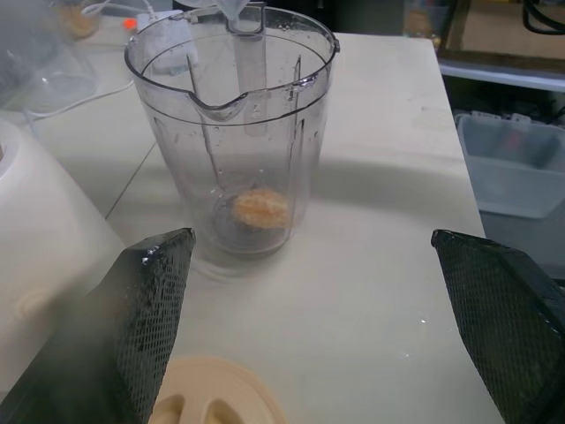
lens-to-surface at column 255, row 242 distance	29 cm
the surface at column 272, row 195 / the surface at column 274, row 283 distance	9 cm
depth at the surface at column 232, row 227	27 cm
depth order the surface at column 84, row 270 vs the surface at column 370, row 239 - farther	the surface at column 370, row 239
